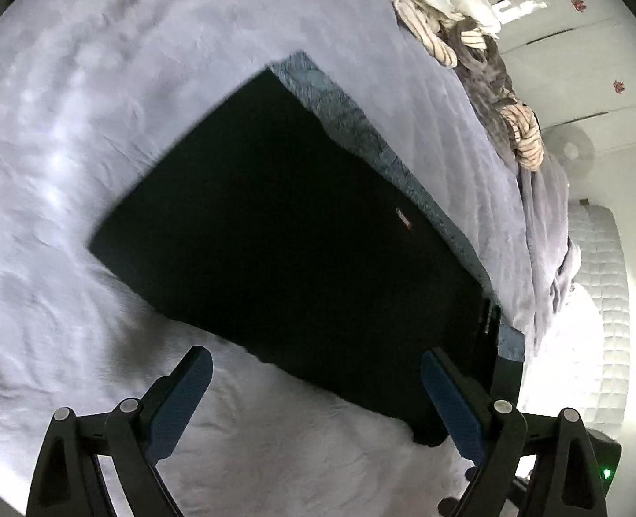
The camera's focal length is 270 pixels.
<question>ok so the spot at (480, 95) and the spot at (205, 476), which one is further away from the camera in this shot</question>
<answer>The spot at (480, 95)</answer>
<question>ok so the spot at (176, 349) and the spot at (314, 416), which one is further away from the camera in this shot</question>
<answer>The spot at (314, 416)</answer>
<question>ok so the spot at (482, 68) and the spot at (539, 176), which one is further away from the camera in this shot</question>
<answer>The spot at (539, 176)</answer>
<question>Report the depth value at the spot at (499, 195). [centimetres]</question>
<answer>Approximately 46.6 cm</answer>
